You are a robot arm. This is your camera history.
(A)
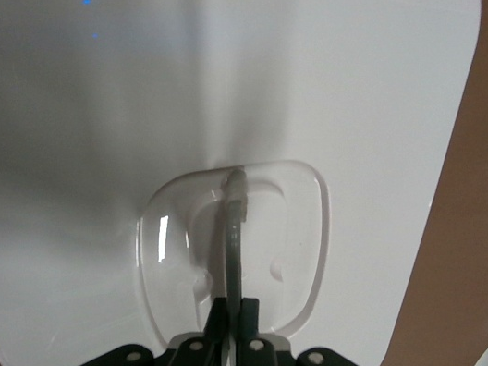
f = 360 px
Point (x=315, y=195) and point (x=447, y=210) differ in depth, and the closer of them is point (x=315, y=195).
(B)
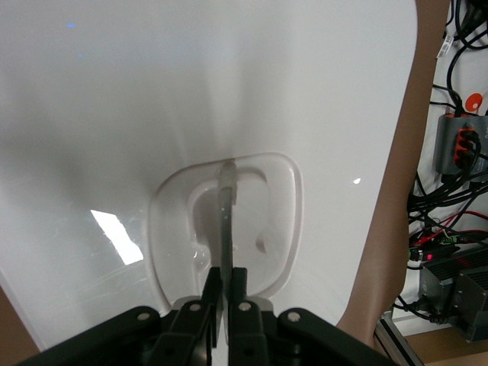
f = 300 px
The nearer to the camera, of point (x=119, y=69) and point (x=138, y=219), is point (x=119, y=69).
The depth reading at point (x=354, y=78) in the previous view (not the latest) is 22 centimeters.
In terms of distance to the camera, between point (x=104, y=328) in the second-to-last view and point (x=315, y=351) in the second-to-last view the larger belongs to point (x=104, y=328) in the second-to-last view.
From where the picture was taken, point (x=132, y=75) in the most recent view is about 17 centimeters away.
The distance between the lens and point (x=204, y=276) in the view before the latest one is 21 centimeters.
